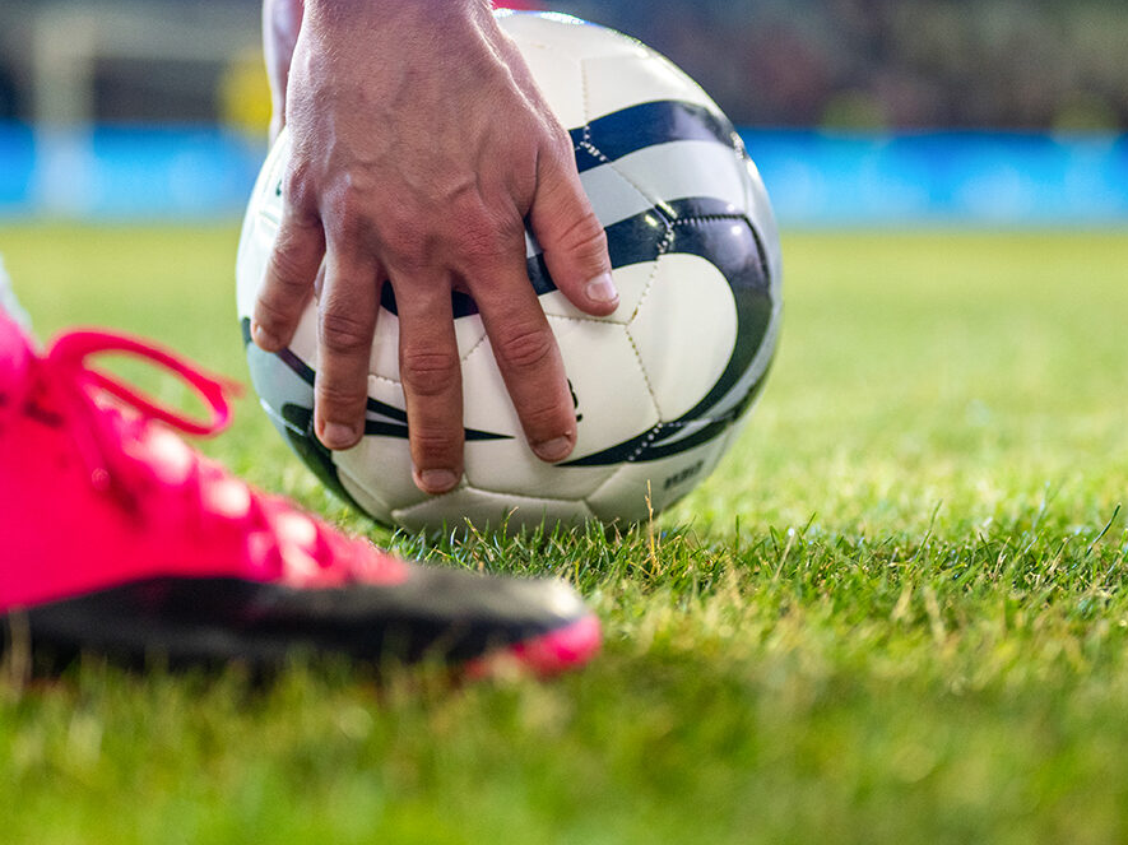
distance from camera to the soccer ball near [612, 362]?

about 91.8 centimetres

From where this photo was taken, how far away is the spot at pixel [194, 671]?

about 70.2 centimetres

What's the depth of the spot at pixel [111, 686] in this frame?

about 69.8 centimetres

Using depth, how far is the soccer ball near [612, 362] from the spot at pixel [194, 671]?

about 26.1 centimetres

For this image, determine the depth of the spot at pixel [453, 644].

about 69.8 centimetres

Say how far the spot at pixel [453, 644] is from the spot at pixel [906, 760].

about 14.3 centimetres

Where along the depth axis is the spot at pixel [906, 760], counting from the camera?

about 64.7 centimetres

